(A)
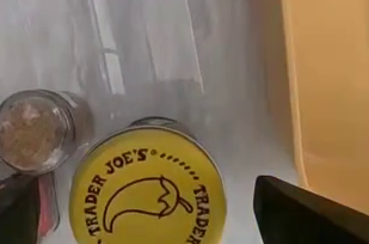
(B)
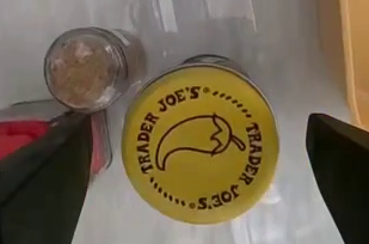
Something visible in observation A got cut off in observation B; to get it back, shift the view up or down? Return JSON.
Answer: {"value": "up"}
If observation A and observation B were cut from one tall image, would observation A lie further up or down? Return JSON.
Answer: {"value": "up"}
